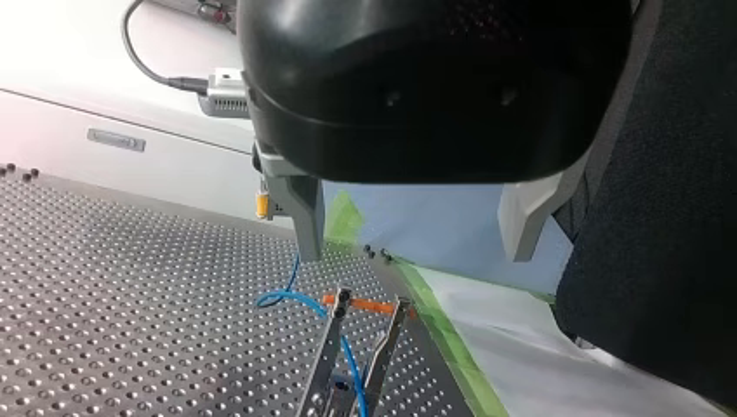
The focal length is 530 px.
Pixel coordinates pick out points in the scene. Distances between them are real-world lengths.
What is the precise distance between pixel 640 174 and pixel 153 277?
710 mm

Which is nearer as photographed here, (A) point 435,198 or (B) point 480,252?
(B) point 480,252

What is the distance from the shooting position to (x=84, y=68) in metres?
1.156

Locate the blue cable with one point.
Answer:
(287, 296)

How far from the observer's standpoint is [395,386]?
48.2cm

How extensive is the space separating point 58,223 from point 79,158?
0.638m

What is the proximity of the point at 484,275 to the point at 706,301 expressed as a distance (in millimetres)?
371

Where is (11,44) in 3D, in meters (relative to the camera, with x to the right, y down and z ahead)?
(-0.762, -0.379, 1.105)

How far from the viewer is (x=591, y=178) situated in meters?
1.207

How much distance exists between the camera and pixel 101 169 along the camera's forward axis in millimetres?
1175

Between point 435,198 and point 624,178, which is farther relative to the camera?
point 435,198

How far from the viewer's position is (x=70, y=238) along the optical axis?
1.886 feet

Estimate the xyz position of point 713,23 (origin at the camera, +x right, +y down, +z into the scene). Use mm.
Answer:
(506, -301, 788)

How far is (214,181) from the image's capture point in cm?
124.1

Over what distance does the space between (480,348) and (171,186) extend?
2.845 feet

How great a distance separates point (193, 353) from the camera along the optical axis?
43.5cm

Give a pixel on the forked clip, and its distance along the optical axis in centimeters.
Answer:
[327,348], 21.3 centimeters

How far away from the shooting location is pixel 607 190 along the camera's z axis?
86.3 cm

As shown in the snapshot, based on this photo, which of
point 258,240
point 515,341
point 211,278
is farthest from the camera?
point 258,240
